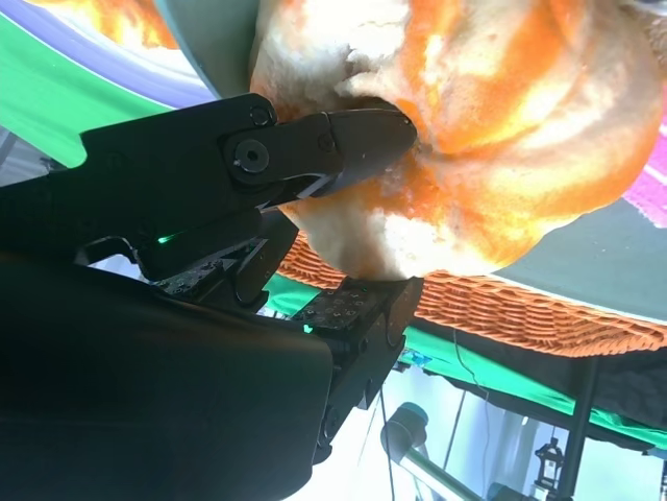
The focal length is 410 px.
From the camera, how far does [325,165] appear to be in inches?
3.35

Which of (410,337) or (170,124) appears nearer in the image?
(170,124)

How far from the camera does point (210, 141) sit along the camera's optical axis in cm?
7.5

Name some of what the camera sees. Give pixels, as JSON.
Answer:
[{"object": "bread", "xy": [491, 136]}]

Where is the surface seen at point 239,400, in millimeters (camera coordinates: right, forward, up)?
(-15, 62, -23)

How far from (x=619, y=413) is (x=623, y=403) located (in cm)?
2.0

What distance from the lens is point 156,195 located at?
6.9 centimetres

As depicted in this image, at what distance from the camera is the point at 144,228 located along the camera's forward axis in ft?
0.224

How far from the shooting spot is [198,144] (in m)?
0.074

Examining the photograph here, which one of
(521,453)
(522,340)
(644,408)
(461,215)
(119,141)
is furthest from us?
(521,453)

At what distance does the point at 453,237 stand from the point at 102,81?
31.3 cm

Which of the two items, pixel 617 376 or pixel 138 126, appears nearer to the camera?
pixel 138 126

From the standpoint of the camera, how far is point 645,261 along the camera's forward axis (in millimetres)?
144

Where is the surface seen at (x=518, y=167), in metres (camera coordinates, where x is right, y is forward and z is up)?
(0.040, 0.091, 0.019)

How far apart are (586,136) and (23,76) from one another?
0.431 meters

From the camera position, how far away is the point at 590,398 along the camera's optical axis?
644 millimetres

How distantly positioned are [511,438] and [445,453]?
0.367 meters

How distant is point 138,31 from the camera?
7.01 inches
